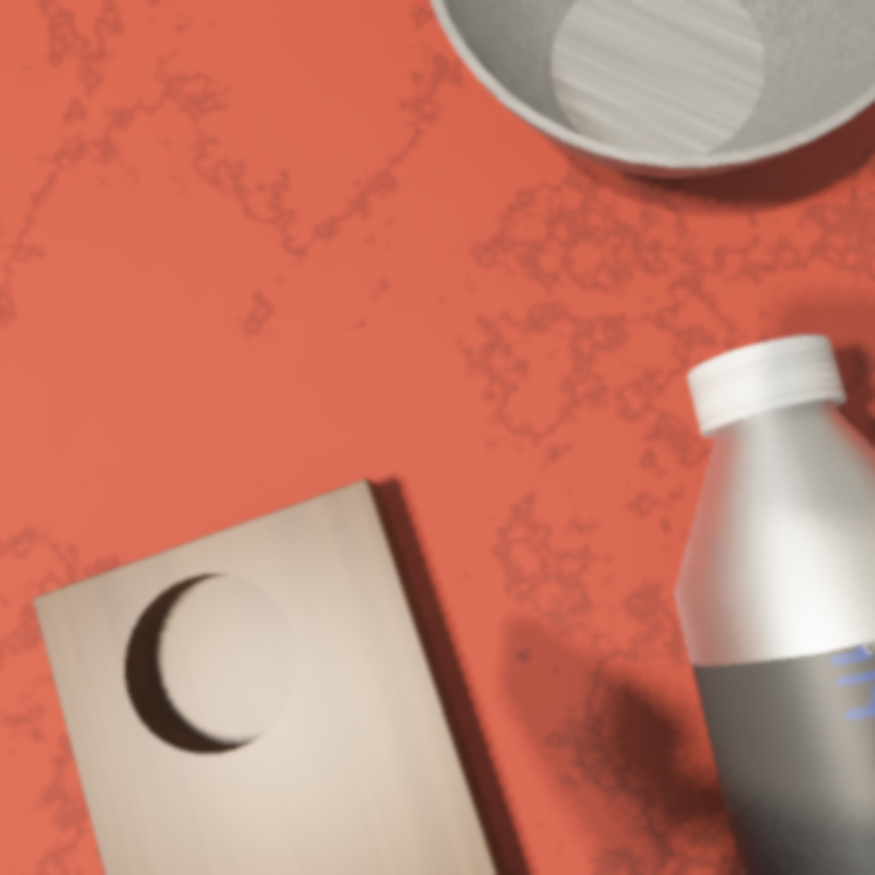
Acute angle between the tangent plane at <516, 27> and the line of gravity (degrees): 27°
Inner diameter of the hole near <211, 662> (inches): 1.5 in
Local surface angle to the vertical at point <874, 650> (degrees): 88°
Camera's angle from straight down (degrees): 12°
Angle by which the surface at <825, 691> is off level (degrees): 22°
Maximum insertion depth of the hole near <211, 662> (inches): 0.5 in
